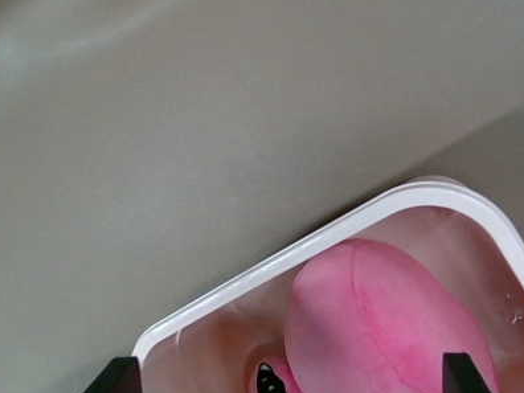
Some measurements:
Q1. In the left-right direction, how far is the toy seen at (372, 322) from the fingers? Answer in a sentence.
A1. Lining my fingers up with the toy seen at (372, 322) takes a sideways move of 4.4 cm right.

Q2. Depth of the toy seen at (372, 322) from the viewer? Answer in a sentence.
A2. The z-distance from the camera to the toy seen at (372, 322) is 35.6 cm.

